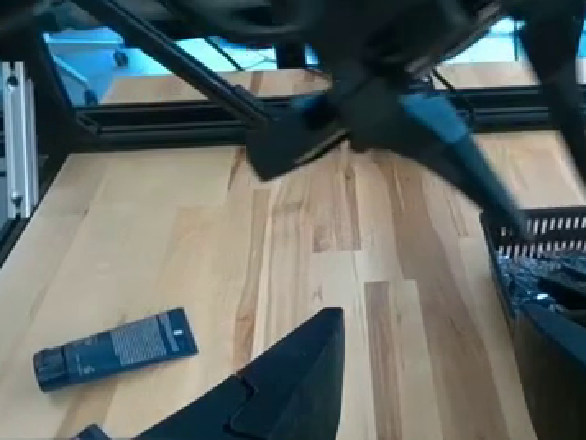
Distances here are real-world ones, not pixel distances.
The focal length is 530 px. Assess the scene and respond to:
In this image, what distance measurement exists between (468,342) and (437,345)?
24 millimetres

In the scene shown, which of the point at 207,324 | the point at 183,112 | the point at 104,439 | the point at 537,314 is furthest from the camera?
the point at 183,112

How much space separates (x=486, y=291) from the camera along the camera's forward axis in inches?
16.55

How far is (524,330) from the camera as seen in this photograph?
0.09 metres

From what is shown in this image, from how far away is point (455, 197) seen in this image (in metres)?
0.52

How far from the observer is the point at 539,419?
86 mm

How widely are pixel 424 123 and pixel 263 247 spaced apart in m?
0.32

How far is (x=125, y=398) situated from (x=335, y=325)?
0.34 meters

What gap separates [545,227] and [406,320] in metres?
0.14

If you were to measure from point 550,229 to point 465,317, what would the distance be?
106mm

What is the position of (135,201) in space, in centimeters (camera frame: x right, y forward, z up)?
(-15.3, 56.5, 1.8)

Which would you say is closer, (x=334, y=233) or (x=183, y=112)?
(x=334, y=233)

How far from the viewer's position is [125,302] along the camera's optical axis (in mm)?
461

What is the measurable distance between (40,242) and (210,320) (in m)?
0.20

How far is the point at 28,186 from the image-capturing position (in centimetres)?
57.5

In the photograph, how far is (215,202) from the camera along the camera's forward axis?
549 mm

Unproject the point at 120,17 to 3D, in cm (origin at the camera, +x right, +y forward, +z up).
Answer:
(-15.8, 53.9, 19.0)

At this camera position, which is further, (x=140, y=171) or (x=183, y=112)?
(x=183, y=112)

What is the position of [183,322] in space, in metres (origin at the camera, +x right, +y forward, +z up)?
(-0.082, 0.424, -0.079)

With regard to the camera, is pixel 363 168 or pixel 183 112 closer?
pixel 363 168

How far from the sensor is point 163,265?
1.607 feet

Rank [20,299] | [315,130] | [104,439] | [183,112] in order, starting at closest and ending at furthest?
1. [315,130]
2. [104,439]
3. [20,299]
4. [183,112]

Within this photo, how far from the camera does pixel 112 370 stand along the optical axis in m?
0.40
